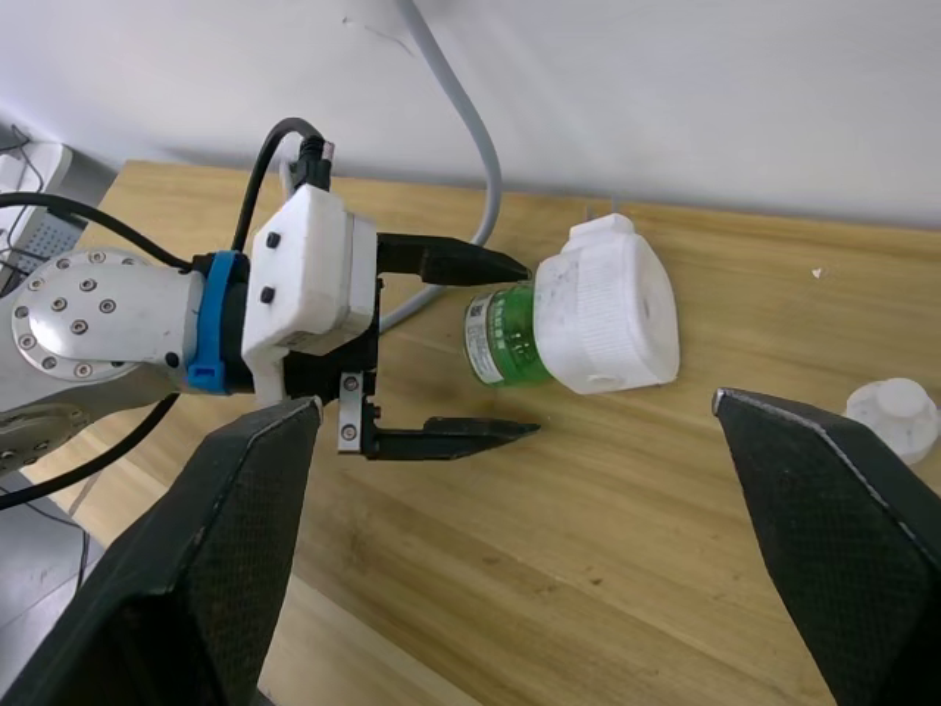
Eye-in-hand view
**Question:** Am I right that the white cap at pixel x=606, y=308 is wider than 6 inches? Write 1 for yes and 0 for no.
**Answer:** 0

**Question:** At what distance from the camera does the white cap at pixel x=606, y=308 appear?
**Answer:** Maybe 8.8 inches.

